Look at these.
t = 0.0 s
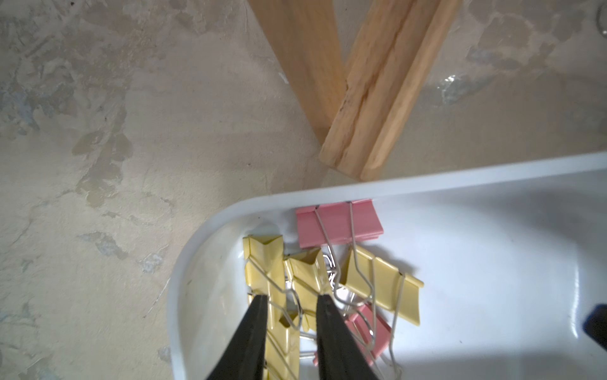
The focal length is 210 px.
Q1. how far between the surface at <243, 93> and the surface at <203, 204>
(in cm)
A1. 7.7

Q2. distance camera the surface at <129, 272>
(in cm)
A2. 15.9

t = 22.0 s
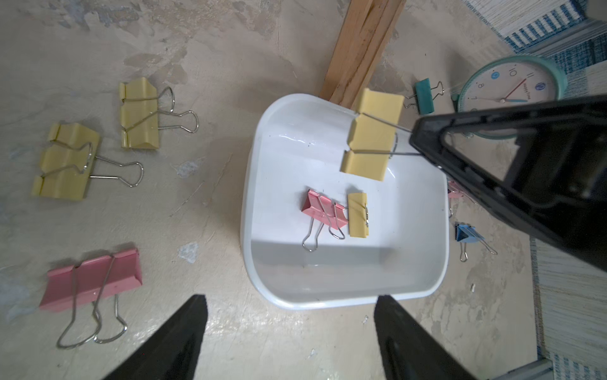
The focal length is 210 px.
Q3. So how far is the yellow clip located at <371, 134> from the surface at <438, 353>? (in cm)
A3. 10.5

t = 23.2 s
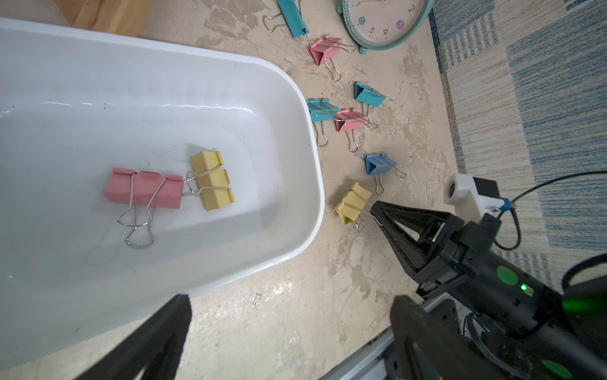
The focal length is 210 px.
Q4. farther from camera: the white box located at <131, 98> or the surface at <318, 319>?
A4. surface at <318, 319>

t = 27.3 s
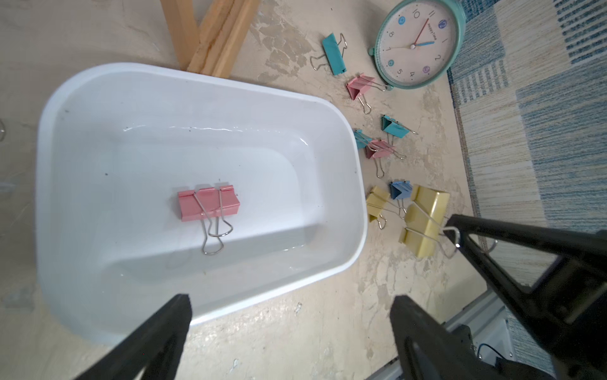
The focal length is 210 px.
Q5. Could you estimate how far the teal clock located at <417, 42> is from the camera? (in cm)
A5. 33.3

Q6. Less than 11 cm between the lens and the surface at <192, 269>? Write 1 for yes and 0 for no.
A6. 0

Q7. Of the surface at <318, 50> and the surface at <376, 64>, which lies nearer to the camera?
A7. surface at <318, 50>

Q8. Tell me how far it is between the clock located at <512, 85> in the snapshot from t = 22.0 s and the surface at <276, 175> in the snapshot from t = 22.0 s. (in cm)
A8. 40.6

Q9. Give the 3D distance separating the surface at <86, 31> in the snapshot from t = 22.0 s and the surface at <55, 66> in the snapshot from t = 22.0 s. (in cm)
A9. 3.6

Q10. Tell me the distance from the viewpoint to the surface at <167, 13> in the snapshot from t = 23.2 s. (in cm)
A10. 20.7

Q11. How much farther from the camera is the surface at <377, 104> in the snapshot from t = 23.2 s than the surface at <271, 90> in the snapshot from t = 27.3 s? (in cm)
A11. 16.0

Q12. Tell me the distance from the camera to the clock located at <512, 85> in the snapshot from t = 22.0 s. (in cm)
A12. 33.6

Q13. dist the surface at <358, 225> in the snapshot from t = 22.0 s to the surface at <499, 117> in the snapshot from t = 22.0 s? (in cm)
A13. 17.7

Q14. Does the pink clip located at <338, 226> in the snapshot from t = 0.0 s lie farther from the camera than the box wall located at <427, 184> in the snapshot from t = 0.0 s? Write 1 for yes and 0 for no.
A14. 1

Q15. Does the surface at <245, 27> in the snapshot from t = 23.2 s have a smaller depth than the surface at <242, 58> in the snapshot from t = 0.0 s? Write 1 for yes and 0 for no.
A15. 0

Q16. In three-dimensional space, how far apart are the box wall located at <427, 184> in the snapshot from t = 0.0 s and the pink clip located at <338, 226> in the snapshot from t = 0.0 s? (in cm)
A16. 6.4

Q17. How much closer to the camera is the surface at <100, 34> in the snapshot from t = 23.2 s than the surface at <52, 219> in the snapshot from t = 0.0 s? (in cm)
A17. 3.2

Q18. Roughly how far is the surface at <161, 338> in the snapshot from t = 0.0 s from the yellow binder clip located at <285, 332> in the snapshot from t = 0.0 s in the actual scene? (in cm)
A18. 10.0

